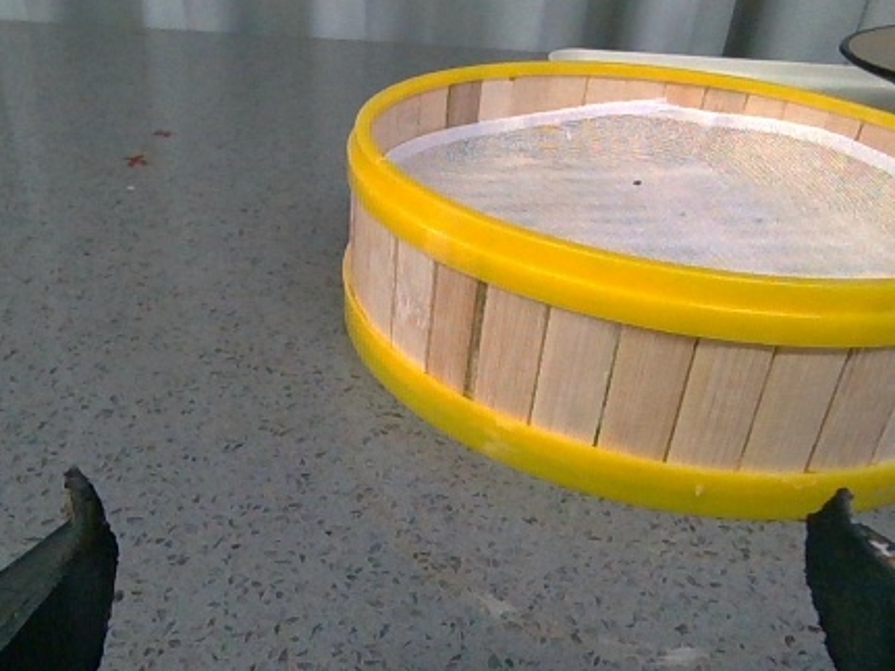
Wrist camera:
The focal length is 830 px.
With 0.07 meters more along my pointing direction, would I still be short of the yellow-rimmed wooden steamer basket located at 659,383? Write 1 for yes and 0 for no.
1

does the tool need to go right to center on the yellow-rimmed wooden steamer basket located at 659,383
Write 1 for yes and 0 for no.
1

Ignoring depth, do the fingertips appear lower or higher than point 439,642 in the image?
higher

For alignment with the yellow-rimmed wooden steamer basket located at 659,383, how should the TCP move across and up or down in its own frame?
right 0.059 meters / down 0.034 meters

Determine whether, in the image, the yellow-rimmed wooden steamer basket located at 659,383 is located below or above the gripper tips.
above

